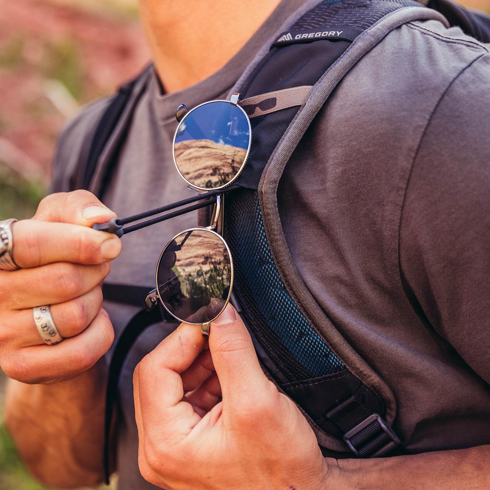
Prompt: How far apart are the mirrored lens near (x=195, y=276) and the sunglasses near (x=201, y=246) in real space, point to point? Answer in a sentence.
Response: It's about 17 millimeters.

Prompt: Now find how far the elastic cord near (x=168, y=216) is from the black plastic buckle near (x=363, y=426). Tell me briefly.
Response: ~159 millimeters

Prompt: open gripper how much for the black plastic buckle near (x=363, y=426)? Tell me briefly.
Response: The black plastic buckle near (x=363, y=426): about 31 millimeters.

